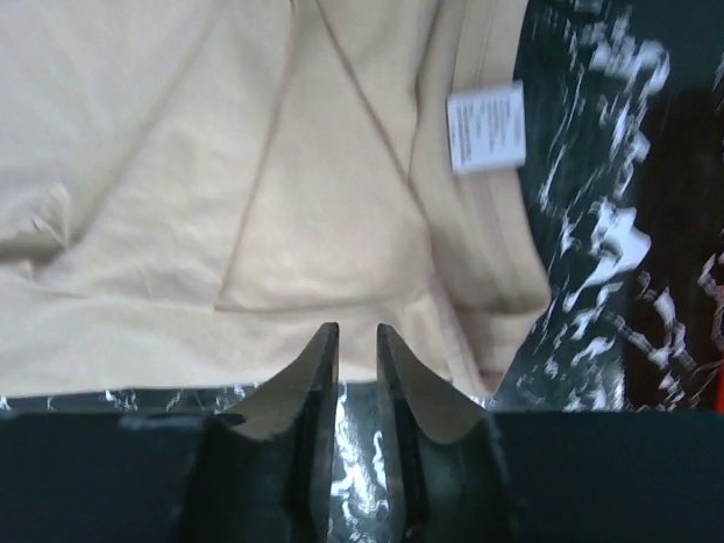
What distance is the spot at (x=511, y=24) from the camera at? A rough figure will do.
Answer:
7 inches.
Find the distance between the spot at (x=333, y=271) and the camera. A rough figure will do.
Answer:
9 inches.
For this photo, is the spot at (x=146, y=373) or the spot at (x=286, y=62) closer to the camera?
Answer:
The spot at (x=286, y=62).
